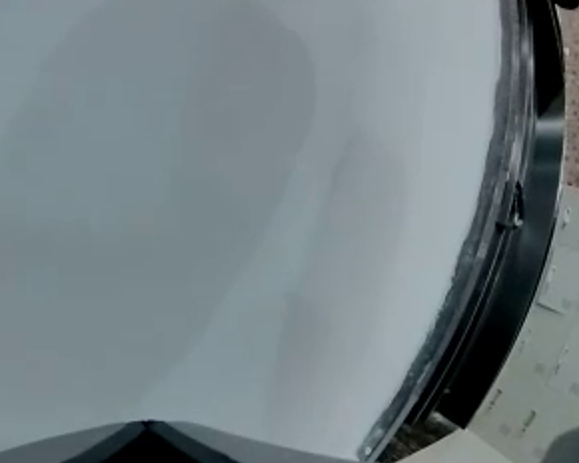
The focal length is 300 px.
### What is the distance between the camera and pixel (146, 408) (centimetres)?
approx. 21.9 centimetres

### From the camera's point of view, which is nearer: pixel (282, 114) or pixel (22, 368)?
pixel (22, 368)

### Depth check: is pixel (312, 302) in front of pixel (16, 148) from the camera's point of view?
no

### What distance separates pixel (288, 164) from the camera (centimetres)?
approx. 26.8 centimetres

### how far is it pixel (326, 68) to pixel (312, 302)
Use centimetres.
approx. 22.9 centimetres

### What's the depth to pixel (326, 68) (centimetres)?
approx. 28.2 centimetres

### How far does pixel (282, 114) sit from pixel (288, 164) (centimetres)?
approx. 4.2 centimetres

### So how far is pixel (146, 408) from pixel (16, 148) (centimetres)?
approx. 23.6 centimetres

